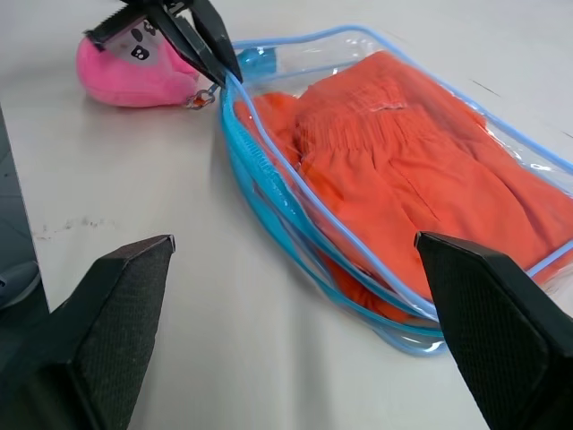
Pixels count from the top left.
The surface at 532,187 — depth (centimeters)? About 22.3 centimetres.
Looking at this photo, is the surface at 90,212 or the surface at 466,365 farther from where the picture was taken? The surface at 90,212.
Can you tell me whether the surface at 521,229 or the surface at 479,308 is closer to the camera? The surface at 479,308.
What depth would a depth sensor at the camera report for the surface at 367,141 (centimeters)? About 23.1 centimetres.
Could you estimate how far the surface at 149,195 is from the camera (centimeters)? About 23.6 centimetres.
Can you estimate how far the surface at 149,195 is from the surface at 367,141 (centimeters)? About 14.8 centimetres.
